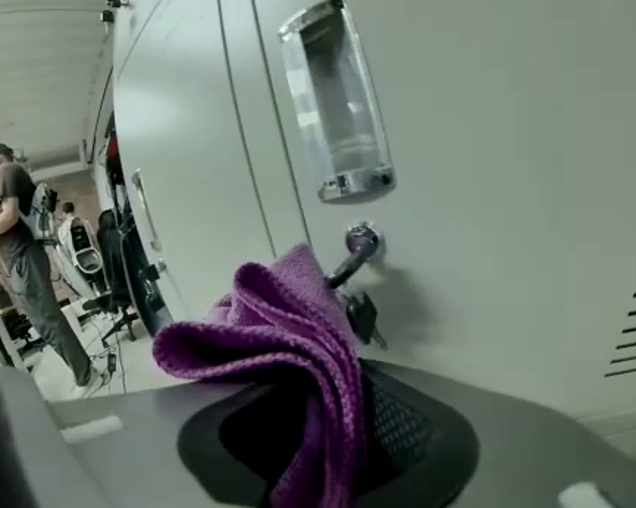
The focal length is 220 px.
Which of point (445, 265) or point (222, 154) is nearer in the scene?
point (445, 265)

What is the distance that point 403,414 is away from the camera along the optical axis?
0.192 ft

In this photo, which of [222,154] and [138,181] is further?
[138,181]

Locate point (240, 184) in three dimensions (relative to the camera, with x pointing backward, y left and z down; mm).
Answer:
(-152, 56, -49)

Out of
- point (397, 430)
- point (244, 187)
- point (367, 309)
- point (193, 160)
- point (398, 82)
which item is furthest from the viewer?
point (193, 160)

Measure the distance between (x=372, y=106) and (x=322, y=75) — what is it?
0.03m

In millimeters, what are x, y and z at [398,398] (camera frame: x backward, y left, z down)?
(-62, -25, 47)

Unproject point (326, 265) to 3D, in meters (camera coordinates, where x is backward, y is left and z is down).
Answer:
(-0.136, -0.005, 0.007)

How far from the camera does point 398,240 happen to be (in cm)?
10.7

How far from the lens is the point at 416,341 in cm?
12.2

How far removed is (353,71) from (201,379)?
0.15 meters

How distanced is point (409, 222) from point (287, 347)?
7.8 cm

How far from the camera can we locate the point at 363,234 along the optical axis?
0.11 meters

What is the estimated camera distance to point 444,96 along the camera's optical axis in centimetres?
7.3

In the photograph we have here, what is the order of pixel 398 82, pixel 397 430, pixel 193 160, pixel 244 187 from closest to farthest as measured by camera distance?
pixel 397 430 < pixel 398 82 < pixel 244 187 < pixel 193 160

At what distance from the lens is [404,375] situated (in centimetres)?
7.7

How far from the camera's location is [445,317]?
0.11 metres

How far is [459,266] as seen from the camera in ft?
0.31

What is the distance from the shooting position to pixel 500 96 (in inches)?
2.41

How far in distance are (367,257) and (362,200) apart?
30 millimetres

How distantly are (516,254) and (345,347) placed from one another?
88mm

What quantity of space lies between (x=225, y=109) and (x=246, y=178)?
5.3 cm

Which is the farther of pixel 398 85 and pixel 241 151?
pixel 241 151
